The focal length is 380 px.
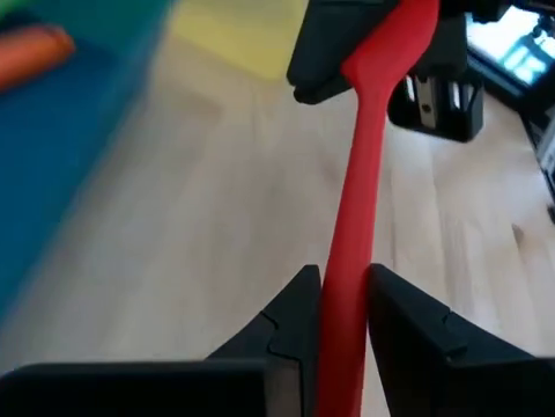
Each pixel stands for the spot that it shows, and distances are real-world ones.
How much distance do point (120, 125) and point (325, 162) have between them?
136 mm

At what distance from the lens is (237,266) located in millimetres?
195

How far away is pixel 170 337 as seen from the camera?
0.537ft

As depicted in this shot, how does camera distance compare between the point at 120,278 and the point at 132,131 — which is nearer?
the point at 120,278

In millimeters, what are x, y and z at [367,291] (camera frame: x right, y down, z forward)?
(24, 22, 96)

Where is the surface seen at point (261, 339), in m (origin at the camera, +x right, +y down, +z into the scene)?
(-0.003, 0.022, 0.064)

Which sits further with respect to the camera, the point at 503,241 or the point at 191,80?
the point at 503,241

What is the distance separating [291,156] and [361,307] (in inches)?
7.04

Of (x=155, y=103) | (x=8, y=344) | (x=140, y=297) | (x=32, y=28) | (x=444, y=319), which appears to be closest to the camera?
(x=444, y=319)

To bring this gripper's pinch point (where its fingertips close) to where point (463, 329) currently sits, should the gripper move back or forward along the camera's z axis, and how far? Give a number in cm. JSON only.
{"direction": "back", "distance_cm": 4.4}

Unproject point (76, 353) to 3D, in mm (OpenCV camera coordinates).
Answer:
(-76, 56, 147)

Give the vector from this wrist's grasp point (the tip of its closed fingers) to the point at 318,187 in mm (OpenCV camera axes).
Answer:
(10, -35, 146)

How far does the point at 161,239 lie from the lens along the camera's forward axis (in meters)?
0.19

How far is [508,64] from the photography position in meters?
0.52

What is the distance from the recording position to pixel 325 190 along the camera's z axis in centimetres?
25.6

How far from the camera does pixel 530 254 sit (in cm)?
32.5

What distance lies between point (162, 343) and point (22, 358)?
48 millimetres

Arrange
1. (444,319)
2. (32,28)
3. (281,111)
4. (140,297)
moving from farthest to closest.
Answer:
(281,111), (32,28), (140,297), (444,319)

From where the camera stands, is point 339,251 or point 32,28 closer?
point 339,251

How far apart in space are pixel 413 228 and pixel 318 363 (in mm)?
211

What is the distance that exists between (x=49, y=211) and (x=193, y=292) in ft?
0.24

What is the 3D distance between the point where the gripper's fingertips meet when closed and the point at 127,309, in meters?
0.10

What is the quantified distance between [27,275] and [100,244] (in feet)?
0.10

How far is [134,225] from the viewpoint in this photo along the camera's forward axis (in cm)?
18.5

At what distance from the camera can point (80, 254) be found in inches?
6.59

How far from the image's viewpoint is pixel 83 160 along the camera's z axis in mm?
191

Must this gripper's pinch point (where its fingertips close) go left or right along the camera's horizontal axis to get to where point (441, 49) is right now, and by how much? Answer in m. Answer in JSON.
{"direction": "right", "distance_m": 0.056}
